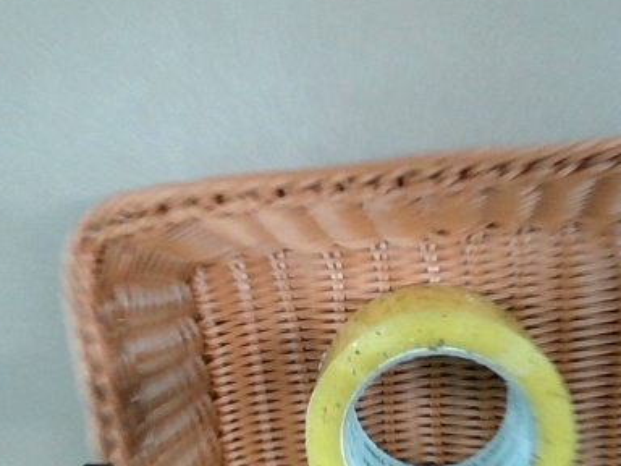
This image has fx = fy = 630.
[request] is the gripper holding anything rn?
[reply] No, nothing is seen being held by the gripper.
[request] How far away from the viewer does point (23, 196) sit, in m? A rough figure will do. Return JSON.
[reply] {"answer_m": 0.33}
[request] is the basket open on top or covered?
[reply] It's open on top with no lid over it.
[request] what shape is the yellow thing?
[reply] It's a thick ring with a round hole through the middle.
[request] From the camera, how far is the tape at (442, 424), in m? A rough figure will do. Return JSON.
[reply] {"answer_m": 0.31}
